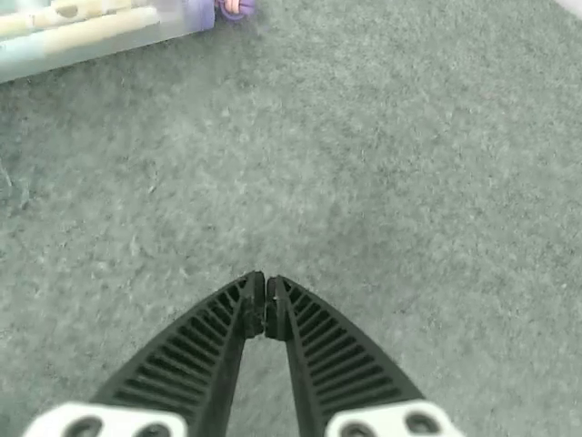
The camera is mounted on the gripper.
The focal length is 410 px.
Could you estimate how much farther the pouch at x=83, y=27 is from the camera than the point at x=408, y=396, in centimetres? A rough figure will do. Format: JSON
Answer:
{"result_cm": 19}
Could you estimate how much farther the point at x=501, y=218 is from the camera than the point at x=74, y=70, in centimetres? A rough figure will do. Format: JSON
Answer:
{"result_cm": 11}
Could you estimate how much farther the point at x=516, y=45 is from the camera than the point at x=12, y=330, in centimetres? A rough figure will do. Format: JSON
Answer:
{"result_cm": 16}
What's the z-distance of the point at x=335, y=224 from the camera, in centimetres? A rough figure will do. Format: JSON
Answer:
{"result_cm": 33}
What distance is the point at x=501, y=355 from the camera at, in centimetres? A rough figure will do. Format: JSON
Answer:
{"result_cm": 37}
Please determine how far apart the pouch at x=83, y=27 and the point at x=501, y=355 are. Answer in centimetres. A rough figure will do. Format: JSON
Answer:
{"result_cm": 42}
How far are the point at x=335, y=224 and the point at x=516, y=45 from each other, in centimetres? A rough figure will do. Format: JSON
Answer:
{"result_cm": 27}
I need the actual distance from the point at x=501, y=218 to the point at x=12, y=330, not the on-screen one. Answer in centimetres. A rough figure will do. Format: JSON
Answer:
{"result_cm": 39}
